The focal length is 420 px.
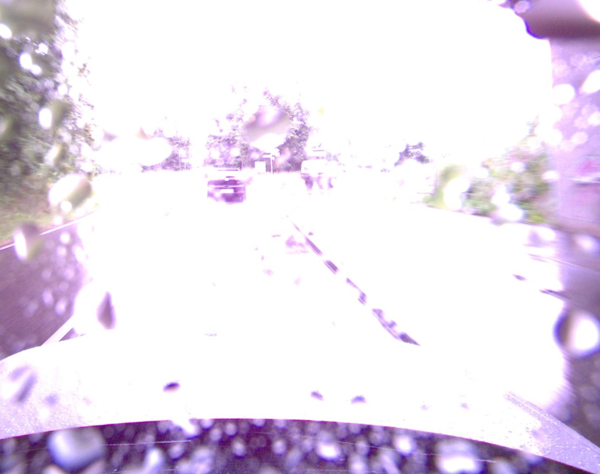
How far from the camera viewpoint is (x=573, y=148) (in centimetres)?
851

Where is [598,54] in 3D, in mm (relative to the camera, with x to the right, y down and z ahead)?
(4804, -3064, 7694)

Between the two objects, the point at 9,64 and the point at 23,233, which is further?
the point at 23,233

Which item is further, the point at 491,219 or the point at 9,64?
the point at 491,219

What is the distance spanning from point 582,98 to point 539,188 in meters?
3.66

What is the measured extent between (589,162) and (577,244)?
5.58 ft

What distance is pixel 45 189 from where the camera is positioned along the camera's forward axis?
1588 cm

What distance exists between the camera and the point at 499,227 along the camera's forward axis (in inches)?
370

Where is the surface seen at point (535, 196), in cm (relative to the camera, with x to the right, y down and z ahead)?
(546, -110, 1149)

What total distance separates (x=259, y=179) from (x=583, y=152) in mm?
29418

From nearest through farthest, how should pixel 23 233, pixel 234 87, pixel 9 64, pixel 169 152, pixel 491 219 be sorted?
pixel 9 64 < pixel 23 233 < pixel 491 219 < pixel 234 87 < pixel 169 152

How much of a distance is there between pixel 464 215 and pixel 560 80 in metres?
4.25

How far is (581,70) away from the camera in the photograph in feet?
26.4

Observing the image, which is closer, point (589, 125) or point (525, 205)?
point (589, 125)

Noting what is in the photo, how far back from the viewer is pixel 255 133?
128 feet

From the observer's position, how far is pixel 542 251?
7194 mm

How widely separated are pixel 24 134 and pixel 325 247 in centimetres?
791

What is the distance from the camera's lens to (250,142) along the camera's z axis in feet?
128

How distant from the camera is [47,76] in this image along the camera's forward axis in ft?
28.2

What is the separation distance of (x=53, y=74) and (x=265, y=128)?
32.6 metres

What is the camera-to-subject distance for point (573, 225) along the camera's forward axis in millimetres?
8875

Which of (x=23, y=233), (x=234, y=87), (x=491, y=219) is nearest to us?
(x=23, y=233)

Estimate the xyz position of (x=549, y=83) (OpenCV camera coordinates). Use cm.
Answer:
(436, -283, 831)
